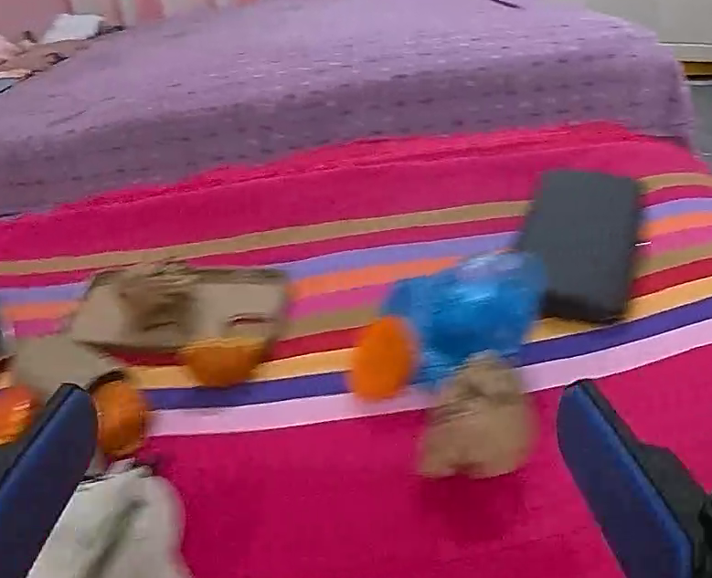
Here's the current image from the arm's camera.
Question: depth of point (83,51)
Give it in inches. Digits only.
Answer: 77.8

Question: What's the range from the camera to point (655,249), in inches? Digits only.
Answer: 13.3

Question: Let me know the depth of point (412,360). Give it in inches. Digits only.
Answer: 10.4

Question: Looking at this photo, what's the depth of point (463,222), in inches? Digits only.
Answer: 15.5

